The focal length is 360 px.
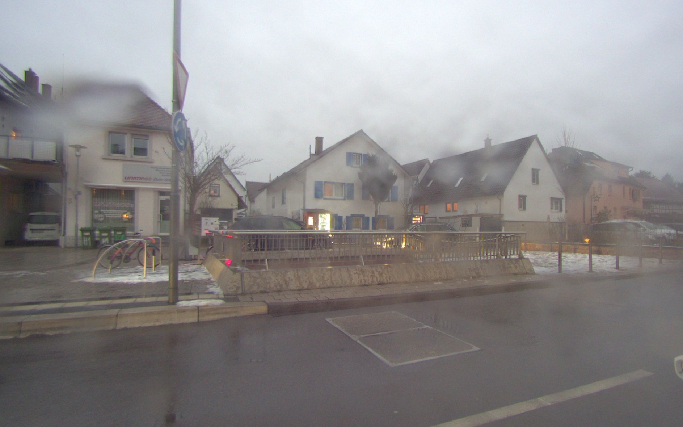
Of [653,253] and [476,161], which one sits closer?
[653,253]

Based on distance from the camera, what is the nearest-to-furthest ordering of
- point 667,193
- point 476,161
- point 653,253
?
point 653,253 → point 476,161 → point 667,193

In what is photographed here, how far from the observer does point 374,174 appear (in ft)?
78.6

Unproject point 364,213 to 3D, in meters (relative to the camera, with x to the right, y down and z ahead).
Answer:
(1.73, -0.04, 26.28)

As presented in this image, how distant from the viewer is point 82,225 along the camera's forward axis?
18.2 metres

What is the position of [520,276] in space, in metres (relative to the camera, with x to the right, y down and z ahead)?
(4.33, 1.46, 8.53)

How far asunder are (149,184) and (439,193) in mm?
28110

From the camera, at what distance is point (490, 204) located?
3209 centimetres

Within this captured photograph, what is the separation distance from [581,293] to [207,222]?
17.9 meters

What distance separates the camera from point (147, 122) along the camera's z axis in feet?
64.6

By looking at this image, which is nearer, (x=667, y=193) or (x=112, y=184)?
(x=112, y=184)

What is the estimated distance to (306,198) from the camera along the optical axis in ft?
80.9

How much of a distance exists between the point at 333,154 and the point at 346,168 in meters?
1.34

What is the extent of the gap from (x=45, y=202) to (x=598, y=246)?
31273 millimetres

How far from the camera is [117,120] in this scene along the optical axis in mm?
19189

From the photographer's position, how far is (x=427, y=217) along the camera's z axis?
4026 centimetres

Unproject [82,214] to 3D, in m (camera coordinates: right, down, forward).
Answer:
(-13.42, 0.04, 18.69)

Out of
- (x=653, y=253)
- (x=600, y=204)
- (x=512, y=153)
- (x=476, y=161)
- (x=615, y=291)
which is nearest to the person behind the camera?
(x=615, y=291)

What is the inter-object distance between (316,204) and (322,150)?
12.1ft

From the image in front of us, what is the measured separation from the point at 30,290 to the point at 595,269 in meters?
13.5

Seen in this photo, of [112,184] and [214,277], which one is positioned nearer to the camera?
[214,277]

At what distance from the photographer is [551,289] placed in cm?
749

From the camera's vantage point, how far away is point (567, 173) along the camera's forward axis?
18.9 meters
